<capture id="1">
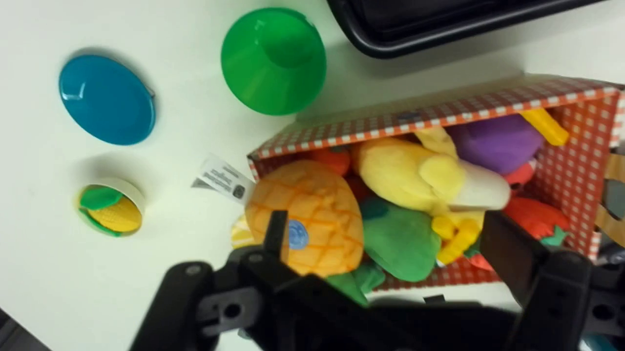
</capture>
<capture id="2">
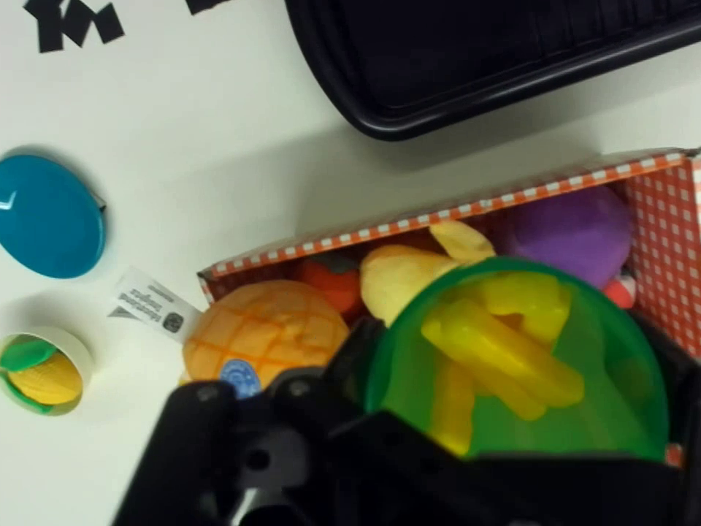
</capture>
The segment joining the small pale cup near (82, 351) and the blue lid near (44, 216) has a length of 0.12 m.
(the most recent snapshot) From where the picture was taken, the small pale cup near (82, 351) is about 0.46 m away.
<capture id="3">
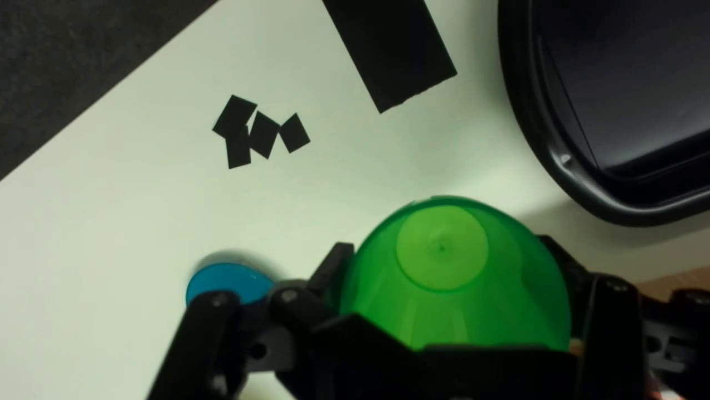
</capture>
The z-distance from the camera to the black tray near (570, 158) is 0.20 m.
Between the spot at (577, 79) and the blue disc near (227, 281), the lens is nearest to the spot at (577, 79).
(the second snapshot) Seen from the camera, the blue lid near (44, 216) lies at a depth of 0.43 m.
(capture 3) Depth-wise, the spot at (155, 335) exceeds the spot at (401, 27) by 0.15 m.
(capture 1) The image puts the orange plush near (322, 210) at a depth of 0.25 m.
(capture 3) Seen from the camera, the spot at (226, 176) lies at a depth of 0.29 m.
